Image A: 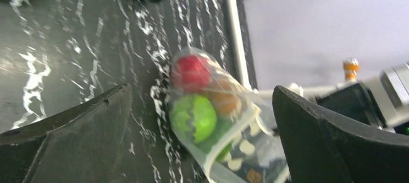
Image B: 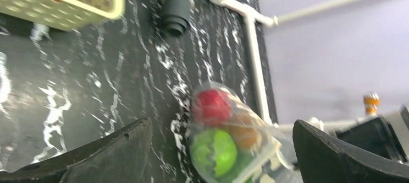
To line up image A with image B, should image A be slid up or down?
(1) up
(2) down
(2) down
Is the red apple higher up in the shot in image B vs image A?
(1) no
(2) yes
(1) no
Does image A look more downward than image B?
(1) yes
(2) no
(1) yes
